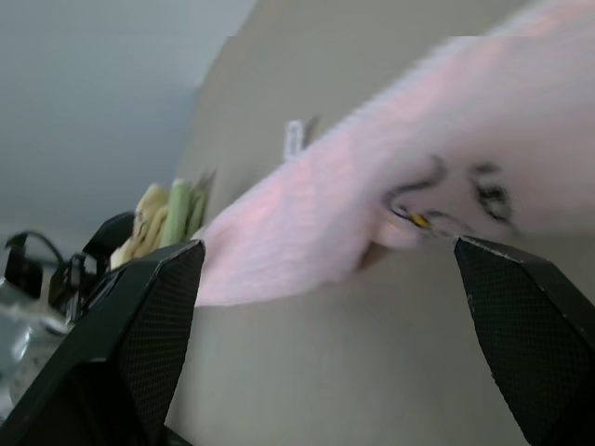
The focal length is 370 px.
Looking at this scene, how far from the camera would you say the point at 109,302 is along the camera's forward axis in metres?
0.06

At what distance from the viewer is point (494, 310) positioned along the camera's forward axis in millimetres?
83

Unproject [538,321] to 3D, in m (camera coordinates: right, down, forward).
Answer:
(0.045, 0.019, 0.068)

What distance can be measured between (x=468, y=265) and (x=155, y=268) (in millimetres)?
77

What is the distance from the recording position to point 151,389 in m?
0.07

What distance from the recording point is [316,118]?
12.29 inches

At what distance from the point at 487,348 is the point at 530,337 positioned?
17 millimetres

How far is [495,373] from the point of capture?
0.08 metres

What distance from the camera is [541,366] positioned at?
67mm

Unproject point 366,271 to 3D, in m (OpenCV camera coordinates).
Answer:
(0.038, 0.026, 0.192)

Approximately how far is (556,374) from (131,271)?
7.9cm

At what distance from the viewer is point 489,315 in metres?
0.09

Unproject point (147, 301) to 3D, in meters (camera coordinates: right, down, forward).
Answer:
(-0.026, 0.014, 0.064)

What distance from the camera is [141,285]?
67 millimetres

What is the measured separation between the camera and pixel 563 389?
0.06 meters

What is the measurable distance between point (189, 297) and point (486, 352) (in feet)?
0.23
